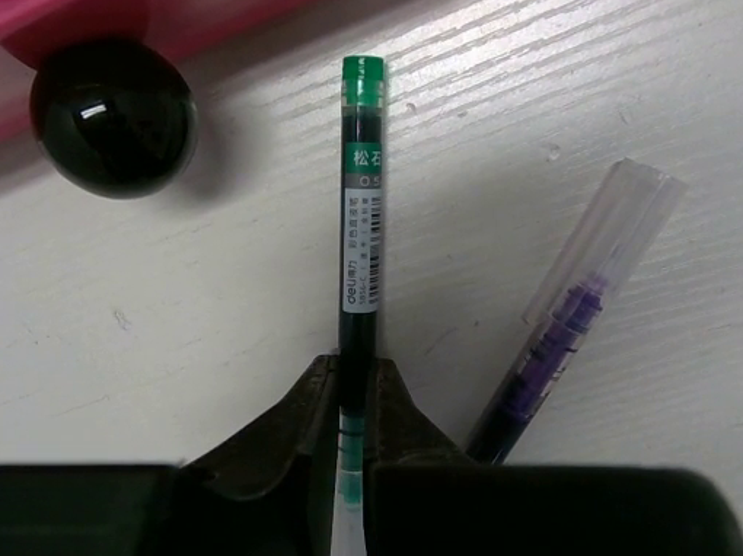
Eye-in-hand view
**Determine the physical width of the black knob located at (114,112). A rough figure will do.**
Around 3 centimetres across.

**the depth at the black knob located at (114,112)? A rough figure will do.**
The camera is 11 centimetres from the black knob located at (114,112).

